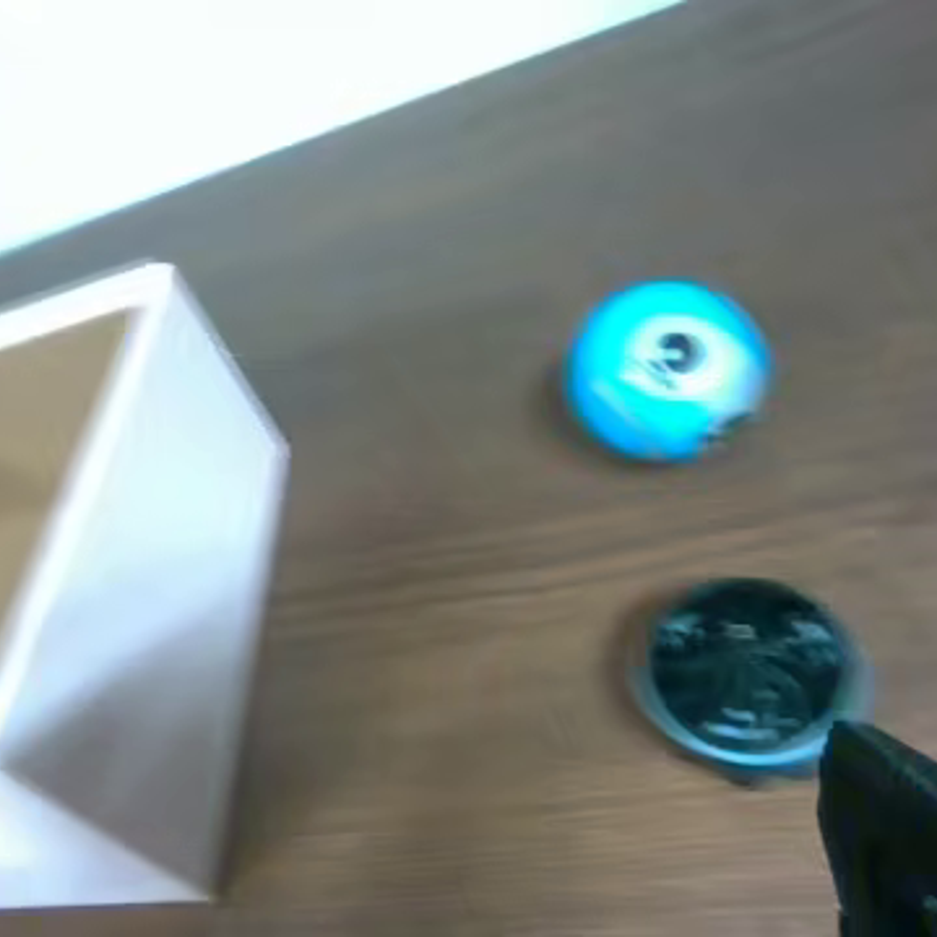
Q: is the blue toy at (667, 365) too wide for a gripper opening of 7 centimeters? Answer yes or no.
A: no
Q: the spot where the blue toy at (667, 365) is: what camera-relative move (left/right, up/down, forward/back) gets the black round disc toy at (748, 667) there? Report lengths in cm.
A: left by 0 centimeters, up by 8 centimeters and forward by 4 centimeters
